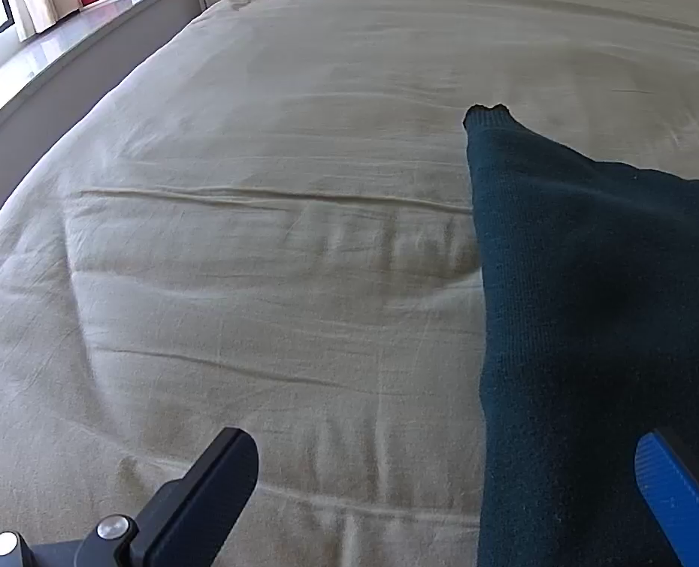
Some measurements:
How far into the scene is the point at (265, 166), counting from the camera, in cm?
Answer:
Maybe 36.2cm.
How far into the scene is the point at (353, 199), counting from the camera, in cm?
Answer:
Maybe 32.1cm.
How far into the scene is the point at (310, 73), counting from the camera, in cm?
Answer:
Maybe 47.5cm.
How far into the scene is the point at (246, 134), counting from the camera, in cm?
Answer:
Maybe 40.1cm.
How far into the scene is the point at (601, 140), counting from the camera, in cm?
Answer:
Maybe 34.1cm.
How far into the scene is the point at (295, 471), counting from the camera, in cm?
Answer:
Maybe 20.4cm.
